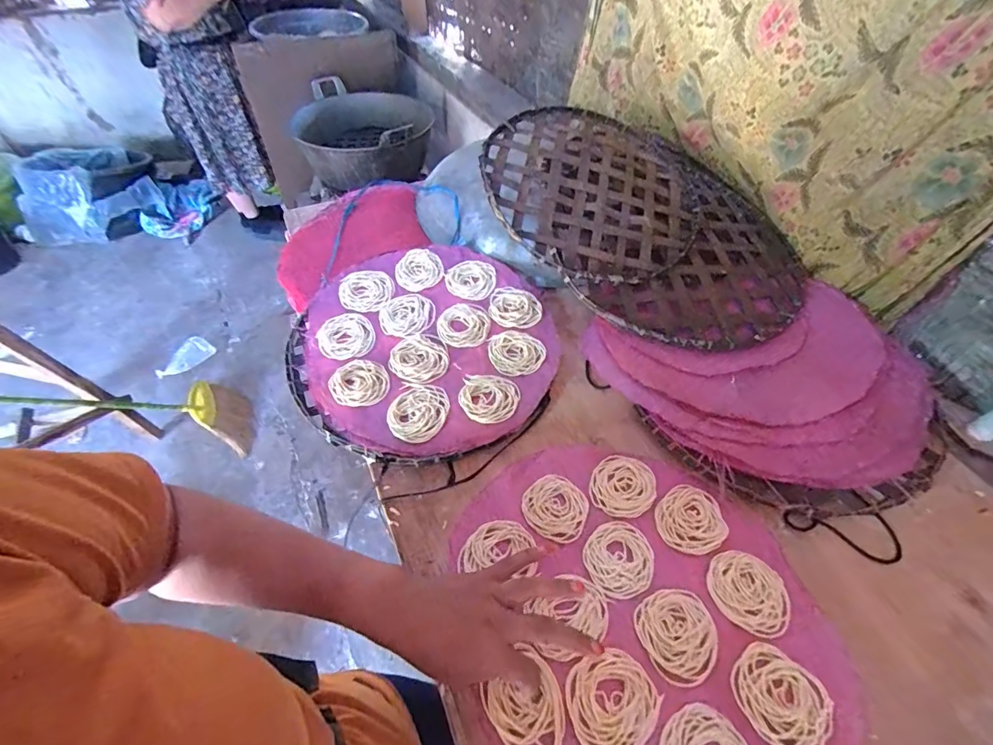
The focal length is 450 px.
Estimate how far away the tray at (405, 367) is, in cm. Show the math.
Opposite edges: (284, 355), (560, 355)
Actual span ~ 37.8 cm
Span in the image = 560 - 284 = 276 px
Distance = focal length * actual span / span in the image = 450 * 37.8 / 276 = 61.6 cm
